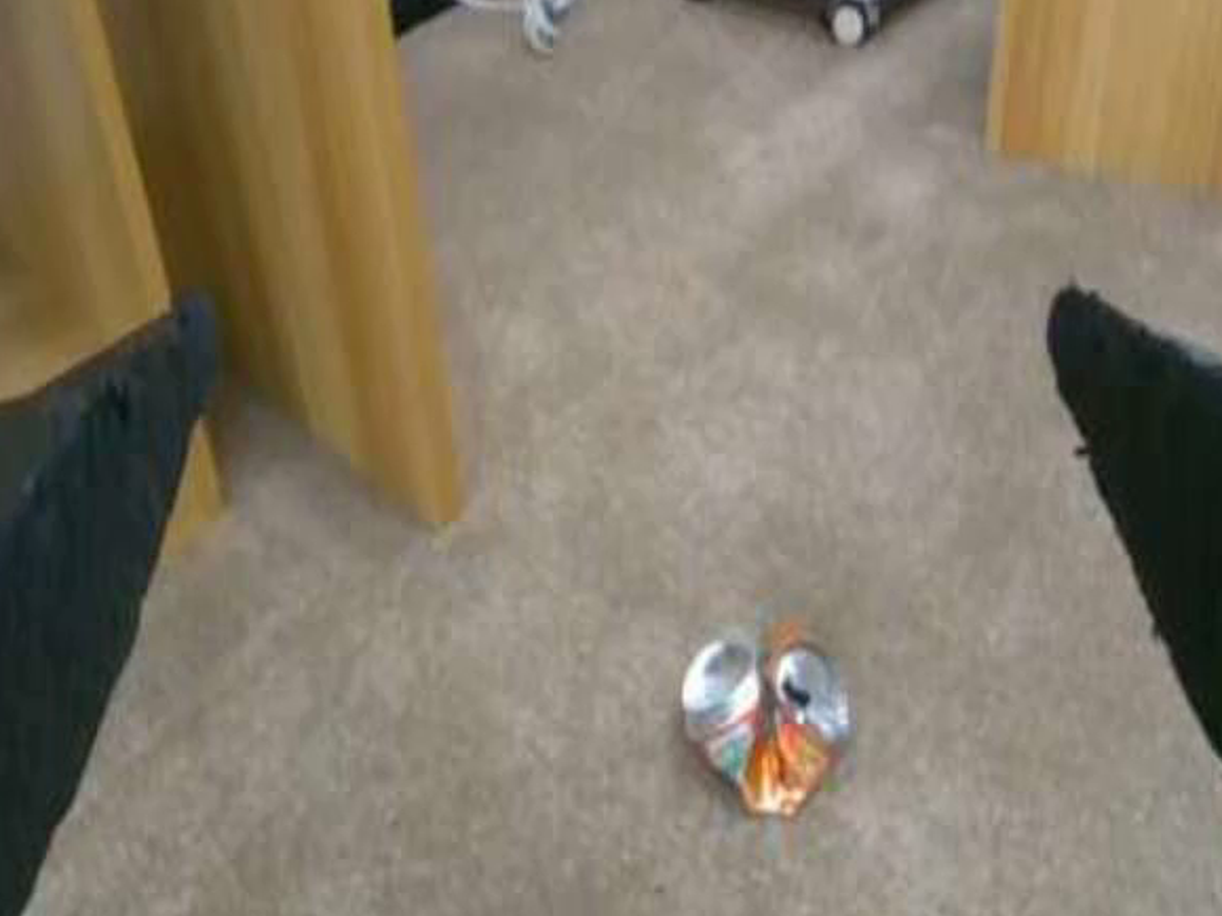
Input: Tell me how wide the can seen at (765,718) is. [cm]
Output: 9.0 cm
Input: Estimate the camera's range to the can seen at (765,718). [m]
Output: 0.568 m
